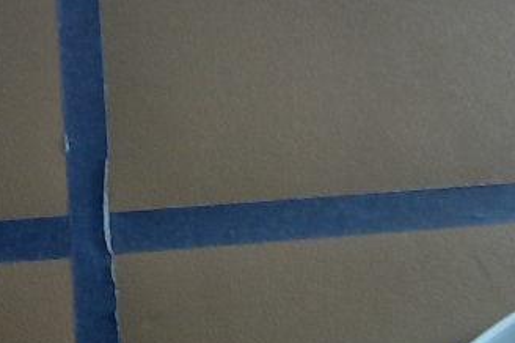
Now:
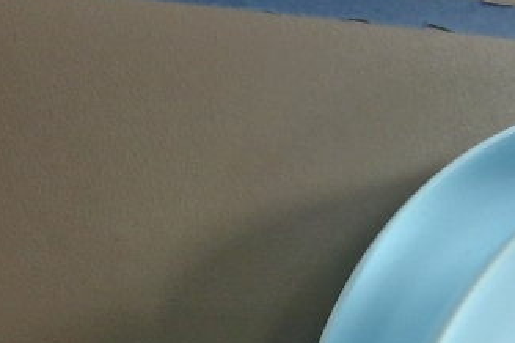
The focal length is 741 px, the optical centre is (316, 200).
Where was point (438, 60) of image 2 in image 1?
out of view
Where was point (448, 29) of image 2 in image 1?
out of view
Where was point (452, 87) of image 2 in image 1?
out of view
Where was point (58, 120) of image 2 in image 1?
out of view
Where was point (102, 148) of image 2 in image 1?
out of view
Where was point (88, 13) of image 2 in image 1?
out of view
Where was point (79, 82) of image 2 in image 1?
out of view
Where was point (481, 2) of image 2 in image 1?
out of view
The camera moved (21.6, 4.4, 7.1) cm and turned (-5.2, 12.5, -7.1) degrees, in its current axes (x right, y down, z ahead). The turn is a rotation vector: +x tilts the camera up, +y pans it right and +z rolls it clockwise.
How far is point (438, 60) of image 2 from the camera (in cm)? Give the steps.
Match in image 1: out of view, so can't triangulate
Estimated depth ≈ 19.8 cm
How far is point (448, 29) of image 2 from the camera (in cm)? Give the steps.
Match in image 1: out of view, so can't triangulate
Estimated depth ≈ 19.9 cm
